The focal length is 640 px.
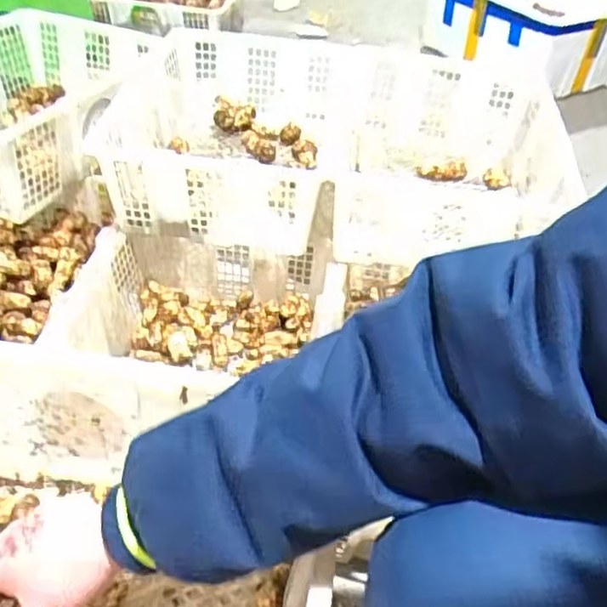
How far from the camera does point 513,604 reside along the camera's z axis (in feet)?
0.989

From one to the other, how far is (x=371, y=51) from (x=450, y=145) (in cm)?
24.5

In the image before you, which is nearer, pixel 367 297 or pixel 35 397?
pixel 35 397

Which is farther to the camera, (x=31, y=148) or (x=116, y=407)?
(x=31, y=148)

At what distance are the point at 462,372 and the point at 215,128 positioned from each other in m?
0.987

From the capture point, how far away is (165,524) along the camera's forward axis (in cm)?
37.1

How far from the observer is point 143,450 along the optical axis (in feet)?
1.335

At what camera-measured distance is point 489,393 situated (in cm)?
30.2

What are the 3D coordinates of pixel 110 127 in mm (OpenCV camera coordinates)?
(-318, -289, 1060)

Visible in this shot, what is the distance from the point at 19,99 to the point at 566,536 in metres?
1.247

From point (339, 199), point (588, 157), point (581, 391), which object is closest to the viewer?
point (581, 391)

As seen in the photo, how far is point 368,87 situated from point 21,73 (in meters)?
0.732

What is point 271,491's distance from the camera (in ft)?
1.150

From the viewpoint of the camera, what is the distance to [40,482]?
24.81 inches

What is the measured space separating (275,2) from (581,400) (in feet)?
7.029

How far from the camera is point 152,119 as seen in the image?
3.499 ft

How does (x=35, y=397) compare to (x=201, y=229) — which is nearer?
(x=35, y=397)

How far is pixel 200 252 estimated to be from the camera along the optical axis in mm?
1074

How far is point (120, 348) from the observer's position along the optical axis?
100.7 cm

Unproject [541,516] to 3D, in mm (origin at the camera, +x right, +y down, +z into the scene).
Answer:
(118, 106, 321)

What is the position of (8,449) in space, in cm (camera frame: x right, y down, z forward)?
(-27.9, 13.8, 61.0)

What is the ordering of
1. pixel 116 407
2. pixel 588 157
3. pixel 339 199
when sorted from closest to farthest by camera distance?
pixel 116 407, pixel 339 199, pixel 588 157

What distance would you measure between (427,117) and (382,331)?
0.993m
